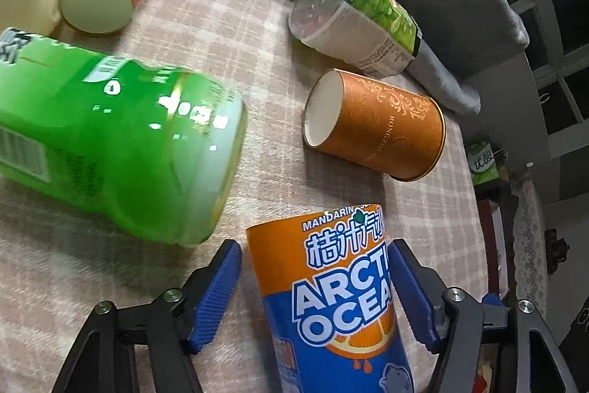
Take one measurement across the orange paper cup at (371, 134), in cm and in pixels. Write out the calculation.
Actual size: about 5.6 cm
Opposite edges: (362, 165), (387, 84)
Size in the image = sqrt((387 - 362)^2 + (165 - 84)^2) = 85 px
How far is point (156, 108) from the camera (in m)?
0.06
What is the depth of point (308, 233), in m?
0.09
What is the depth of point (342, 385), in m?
0.07
